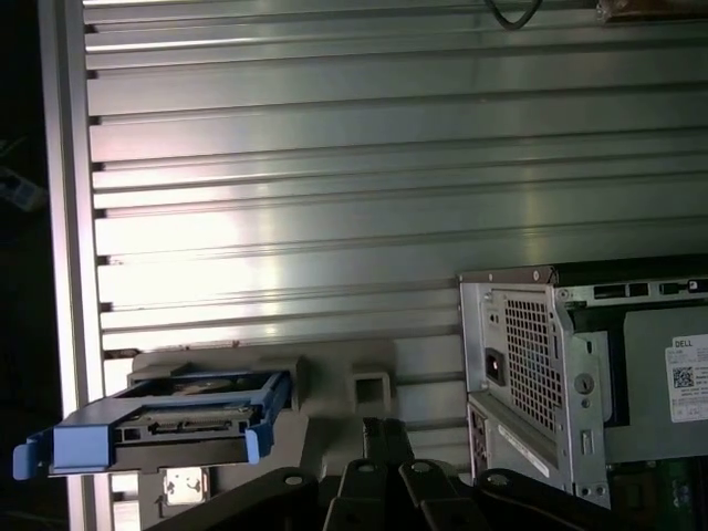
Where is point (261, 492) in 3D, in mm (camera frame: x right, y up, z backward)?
(-20, -49, -98)

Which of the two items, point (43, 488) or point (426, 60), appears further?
point (43, 488)

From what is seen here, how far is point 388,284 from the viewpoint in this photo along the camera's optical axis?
371 millimetres

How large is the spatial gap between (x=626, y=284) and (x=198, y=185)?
31.7 cm

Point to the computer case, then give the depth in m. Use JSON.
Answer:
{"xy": [575, 377], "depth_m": 0.201}

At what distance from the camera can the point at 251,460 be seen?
20.4cm

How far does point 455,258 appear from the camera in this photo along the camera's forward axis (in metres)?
0.372

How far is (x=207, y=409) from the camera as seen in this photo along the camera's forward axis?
236 mm

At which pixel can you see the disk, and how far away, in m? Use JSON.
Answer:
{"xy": [176, 426], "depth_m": 0.214}

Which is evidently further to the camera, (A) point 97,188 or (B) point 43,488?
(B) point 43,488

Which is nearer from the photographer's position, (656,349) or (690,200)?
(656,349)

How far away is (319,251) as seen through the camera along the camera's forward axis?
1.214ft

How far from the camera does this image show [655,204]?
0.377 meters

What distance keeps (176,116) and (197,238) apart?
4.16 inches

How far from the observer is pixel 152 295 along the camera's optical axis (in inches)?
14.42

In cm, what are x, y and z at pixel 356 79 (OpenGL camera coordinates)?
(0.4, 16.6, -37.3)

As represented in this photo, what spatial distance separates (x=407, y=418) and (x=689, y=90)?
376mm

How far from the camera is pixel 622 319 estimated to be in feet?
0.678

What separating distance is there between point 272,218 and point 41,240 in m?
1.113

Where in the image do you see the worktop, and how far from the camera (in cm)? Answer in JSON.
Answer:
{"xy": [332, 167], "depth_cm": 37.2}
